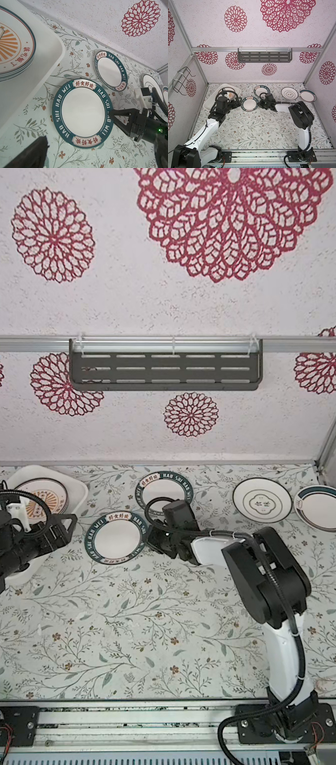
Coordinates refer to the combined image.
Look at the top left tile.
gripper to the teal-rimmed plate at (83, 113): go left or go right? Left.
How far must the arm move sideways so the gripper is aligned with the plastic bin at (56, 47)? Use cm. Left: 11.3cm.
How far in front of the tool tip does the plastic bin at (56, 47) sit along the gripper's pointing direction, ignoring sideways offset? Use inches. 9.6in.
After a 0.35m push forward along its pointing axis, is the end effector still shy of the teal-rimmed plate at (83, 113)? No.
